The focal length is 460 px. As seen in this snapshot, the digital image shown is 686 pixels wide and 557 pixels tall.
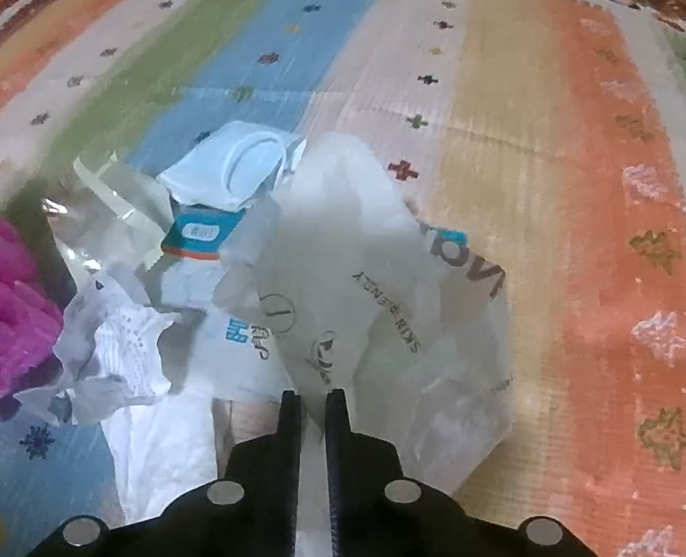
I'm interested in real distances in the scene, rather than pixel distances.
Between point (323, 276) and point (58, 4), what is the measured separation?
2.389 feet

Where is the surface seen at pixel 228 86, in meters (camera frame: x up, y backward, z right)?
(0.162, -0.355, -0.094)

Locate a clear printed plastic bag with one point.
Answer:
[365, 284]

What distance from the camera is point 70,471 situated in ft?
0.621

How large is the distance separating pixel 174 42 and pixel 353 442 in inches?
17.80

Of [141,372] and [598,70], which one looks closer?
[141,372]

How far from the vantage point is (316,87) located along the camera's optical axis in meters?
0.349

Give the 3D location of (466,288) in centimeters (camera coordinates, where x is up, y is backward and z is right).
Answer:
(-0.3, -13.8, 3.8)

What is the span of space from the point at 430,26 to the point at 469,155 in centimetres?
19.9

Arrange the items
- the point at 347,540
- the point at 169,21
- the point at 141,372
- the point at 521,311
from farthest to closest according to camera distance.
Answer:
the point at 169,21
the point at 521,311
the point at 141,372
the point at 347,540

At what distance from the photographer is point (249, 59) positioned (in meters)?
0.377

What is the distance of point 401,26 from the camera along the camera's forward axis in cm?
41.0

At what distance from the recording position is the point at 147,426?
0.644ft

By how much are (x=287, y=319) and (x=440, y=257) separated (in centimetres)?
5.3

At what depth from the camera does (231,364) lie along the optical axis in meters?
0.209

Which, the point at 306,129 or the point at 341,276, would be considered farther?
the point at 306,129

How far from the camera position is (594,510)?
0.183 meters

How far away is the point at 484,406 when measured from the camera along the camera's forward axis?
0.135 metres
